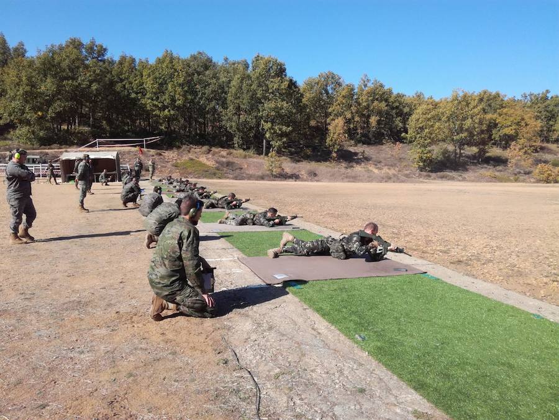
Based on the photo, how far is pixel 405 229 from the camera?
452 inches

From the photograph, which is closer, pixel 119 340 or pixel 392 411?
pixel 392 411

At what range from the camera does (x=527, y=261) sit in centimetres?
804

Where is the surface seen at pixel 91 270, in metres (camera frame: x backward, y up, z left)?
(-6.56, -1.06, 3.31)

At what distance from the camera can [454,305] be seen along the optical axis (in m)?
5.00

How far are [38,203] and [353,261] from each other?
1485cm

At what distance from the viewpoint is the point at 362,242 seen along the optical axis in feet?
23.6

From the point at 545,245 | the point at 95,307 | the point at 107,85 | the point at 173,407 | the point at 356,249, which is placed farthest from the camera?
the point at 107,85

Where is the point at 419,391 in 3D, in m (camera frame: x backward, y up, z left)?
(-3.04, -1.48, -1.15)

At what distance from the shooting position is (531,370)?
133 inches

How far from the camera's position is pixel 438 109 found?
6216cm

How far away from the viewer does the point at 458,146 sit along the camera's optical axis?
63875 millimetres

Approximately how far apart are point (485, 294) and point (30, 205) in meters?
9.30

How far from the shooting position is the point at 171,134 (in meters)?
59.7

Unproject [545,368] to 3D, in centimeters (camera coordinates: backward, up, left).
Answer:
(-344, -146, -245)

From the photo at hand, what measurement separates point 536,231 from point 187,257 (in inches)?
479

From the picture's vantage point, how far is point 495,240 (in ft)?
33.6

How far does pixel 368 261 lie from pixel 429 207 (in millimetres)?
12906

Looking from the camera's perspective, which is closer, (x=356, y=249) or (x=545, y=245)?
(x=356, y=249)

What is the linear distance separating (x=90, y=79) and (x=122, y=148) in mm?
12223

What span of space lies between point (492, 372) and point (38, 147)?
53.1 meters

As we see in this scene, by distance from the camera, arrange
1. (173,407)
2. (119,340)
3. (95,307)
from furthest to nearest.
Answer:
(95,307) > (119,340) > (173,407)

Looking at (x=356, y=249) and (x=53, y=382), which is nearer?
(x=53, y=382)
